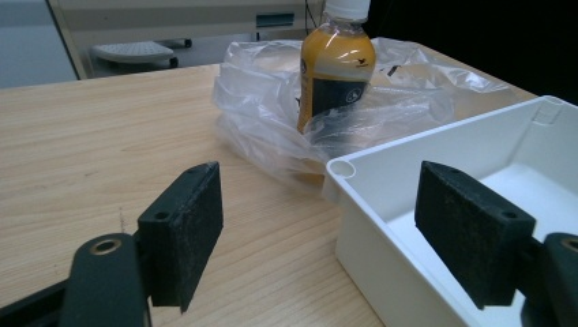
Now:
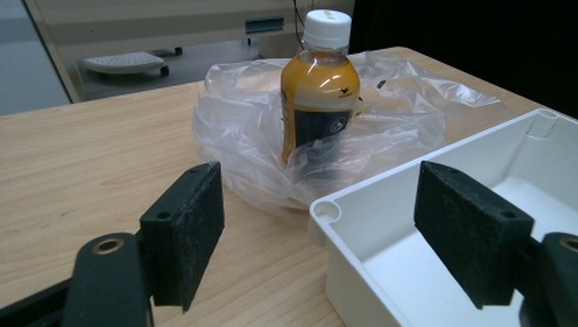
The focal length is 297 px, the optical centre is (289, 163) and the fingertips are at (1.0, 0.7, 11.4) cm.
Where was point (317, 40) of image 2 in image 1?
[338, 11]
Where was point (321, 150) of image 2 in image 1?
[336, 118]
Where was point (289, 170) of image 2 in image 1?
[306, 135]
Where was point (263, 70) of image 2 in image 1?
[279, 51]
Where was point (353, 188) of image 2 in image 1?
[367, 152]
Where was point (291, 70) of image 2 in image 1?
[312, 41]
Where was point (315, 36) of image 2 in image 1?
[337, 7]
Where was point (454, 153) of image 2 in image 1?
[462, 130]
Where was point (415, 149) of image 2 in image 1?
[426, 121]
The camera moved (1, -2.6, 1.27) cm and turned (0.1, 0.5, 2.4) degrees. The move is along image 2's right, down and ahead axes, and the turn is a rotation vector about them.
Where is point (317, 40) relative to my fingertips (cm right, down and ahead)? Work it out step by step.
Match in image 1: (338, 11)
Lens distortion: small
Corrected for the turn = (338, 11) rotated by (-0.1, -0.5, -2.4) degrees = (329, 10)
Parallax in y = 10 - 40 = -30 px
Pixels from centre = 10 - 163 = -153 px
Depth = (focal length · move down - pixels from centre · move ahead) / parallax = (297 · (-2.6) - (-153) · 1.27) / (-30) = (-772.2 - (-194.31)) / (-30) = -577.89 / (-30) = 19.3 cm
Right of the camera = (x - centre x) · depth / focal length = (317 - 289) · 19.3 / 297 = 1.8 cm
Down from the camera = (y - centre y) · depth / focal length = (40 - 163) · 19.3 / 297 = -8.0 cm
Offset = (right, down, depth) - fingertips = (1.8, -8.0, 19.3) - (1.0, 0.7, 11.4) = (0.8, -8.7, 7.9) cm
Is that point where the fingertips would close? no
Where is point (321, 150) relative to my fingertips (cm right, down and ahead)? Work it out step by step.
Match in image 1: (336, 118)
Lens distortion: small
Corrected for the turn = (336, 118) rotated by (-0.1, -0.5, -2.4) degrees = (331, 117)
Parallax in y = 117 - 150 = -33 px
Pixels from centre = 117 - 163 = -46 px
Depth = (focal length · move down - pixels from centre · move ahead) / parallax = (297 · (-2.6) - (-46) · 1.27) / (-33) = (-772.2 - (-58.42)) / (-33) = -713.78 / (-33) = 21.6 cm
Right of the camera = (x - centre x) · depth / focal length = (321 - 289) · 21.6 / 297 = 2.3 cm
Down from the camera = (y - centre y) · depth / focal length = (150 - 163) · 21.6 / 297 = -0.9 cm
Offset = (right, down, depth) - fingertips = (2.3, -0.9, 21.6) - (1.0, 0.7, 11.4) = (1.3, -1.6, 10.2) cm
Is that point where the fingertips would close? no
